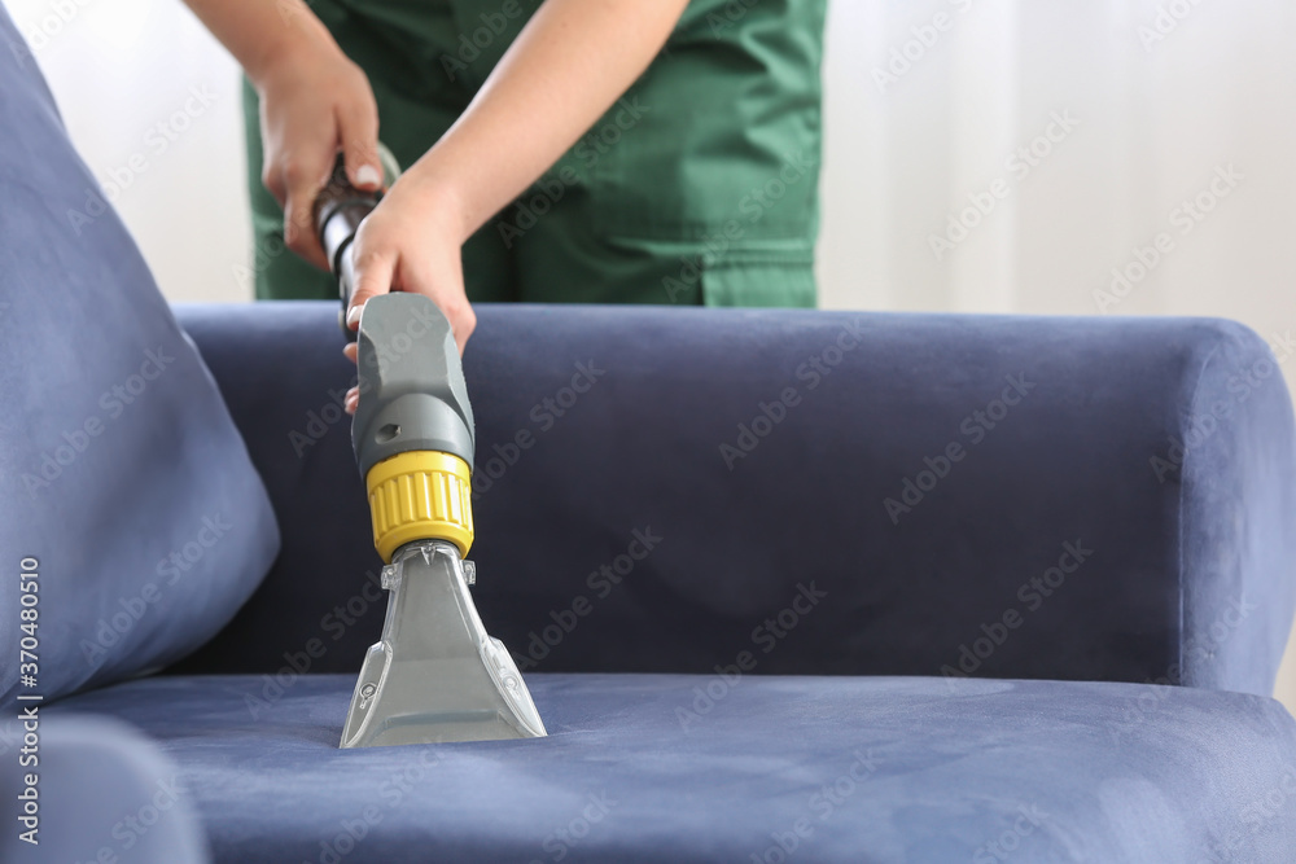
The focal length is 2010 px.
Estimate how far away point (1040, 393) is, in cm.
135.2
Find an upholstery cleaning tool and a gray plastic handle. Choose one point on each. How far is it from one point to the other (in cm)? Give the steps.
Upholstery cleaning tool: pixel (419, 520), depth ≈ 110.3 cm
Gray plastic handle: pixel (410, 382), depth ≈ 113.0 cm
Gap in the image plane ≈ 7.6 cm
Depth gap = 113.0 - 110.3 = 2.7 cm
Straight-line distance = √(gap in the image plane² + depth gap²) = √(7.6² + 2.7²) = 8.1 cm
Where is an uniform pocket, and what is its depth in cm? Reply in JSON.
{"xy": [760, 279], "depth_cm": 173.6}
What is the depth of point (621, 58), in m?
1.49
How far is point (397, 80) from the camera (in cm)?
174.6
